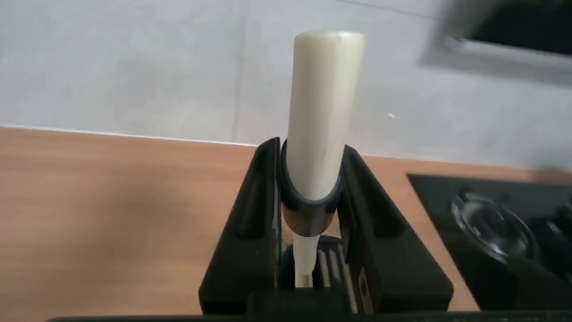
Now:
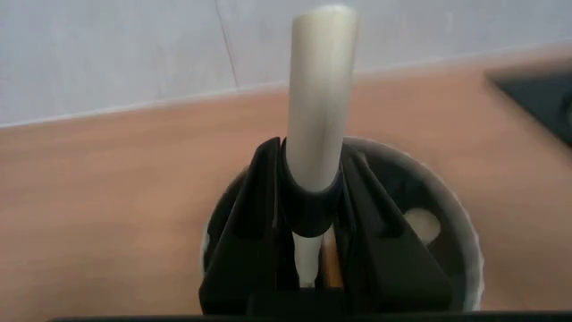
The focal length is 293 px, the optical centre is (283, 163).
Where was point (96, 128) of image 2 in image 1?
[100, 151]
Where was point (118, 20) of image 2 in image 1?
[143, 70]
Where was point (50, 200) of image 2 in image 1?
[65, 218]
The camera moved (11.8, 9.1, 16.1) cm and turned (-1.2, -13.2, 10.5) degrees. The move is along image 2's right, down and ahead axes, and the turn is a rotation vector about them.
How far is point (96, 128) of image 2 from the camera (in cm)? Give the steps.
Same point in image 1: (100, 151)
Lens distortion: small
With the camera's turn undone = (100, 151) rotated by (1.2, 13.2, -10.5) degrees = (183, 171)
Parallax in x = 183 - 96 = 87 px
Pixels from centre = 183 - 283 = -100 px
Depth = (focal length × move right - pixels from centre × move ahead) / parallax = (293 × 11.8 - (-100) × 16.1) / 87 = (3457.4 - (-1610)) / 87 = 5067.4 / 87 = 58.2 cm
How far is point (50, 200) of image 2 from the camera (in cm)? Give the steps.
Same point in image 1: (65, 218)
Lens distortion: small
With the camera's turn undone = (65, 218) rotated by (1.2, 13.2, -10.5) degrees = (167, 234)
Parallax in x = 167 - 50 = 117 px
Pixels from centre = 167 - 283 = -116 px
Depth = (focal length × move right - pixels from centre × move ahead) / parallax = (293 × 11.8 - (-116) × 16.1) / 117 = (3457.4 - (-1867.6)) / 117 = 5325 / 117 = 45.5 cm
